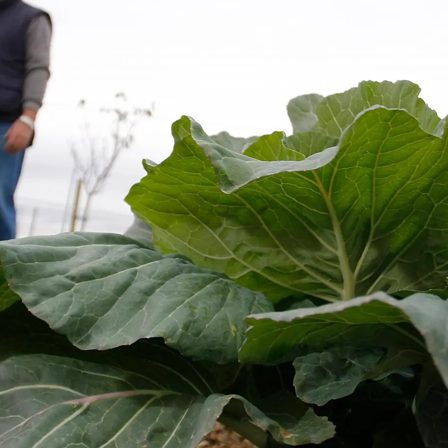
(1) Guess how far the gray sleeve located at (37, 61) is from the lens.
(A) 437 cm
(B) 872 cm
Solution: (A) 437 cm
